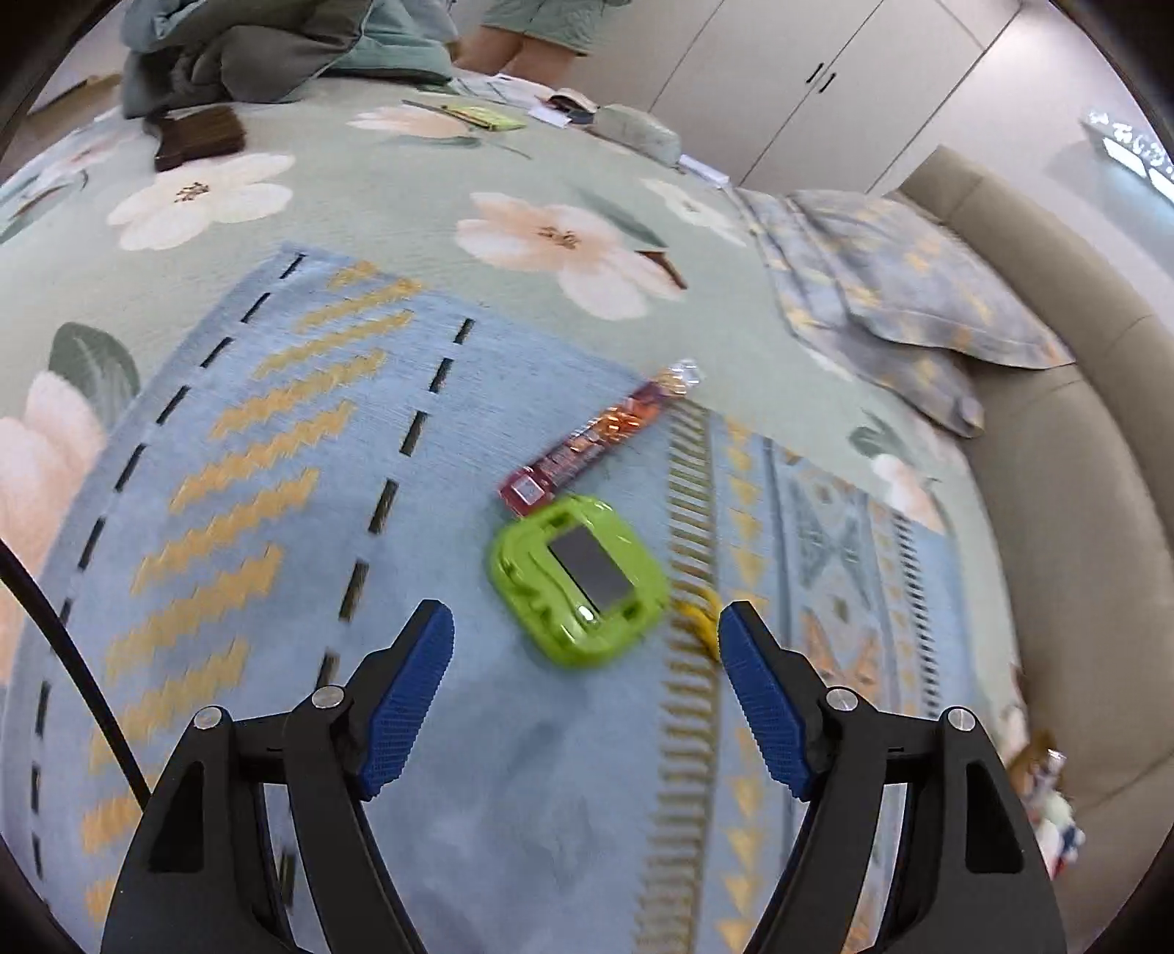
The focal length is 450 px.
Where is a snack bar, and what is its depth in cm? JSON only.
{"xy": [602, 434], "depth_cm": 22.4}
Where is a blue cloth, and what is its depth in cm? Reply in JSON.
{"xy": [294, 514], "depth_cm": 15.5}
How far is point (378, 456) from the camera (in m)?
0.185
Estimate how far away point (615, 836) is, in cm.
14.1
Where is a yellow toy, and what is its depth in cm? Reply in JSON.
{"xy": [698, 621], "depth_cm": 21.0}
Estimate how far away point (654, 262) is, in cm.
40.9
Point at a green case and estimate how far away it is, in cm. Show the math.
Location: (580, 580)
Edge pixels: (532, 514), (629, 646)
Size in the image = √((629 - 532)² + (646 - 514)²) = 164 px
True size ≈ 6.7 cm
Distance from the camera = focal length · true size / size in the image = 450 · 6.7 / 164 = 18.4 cm
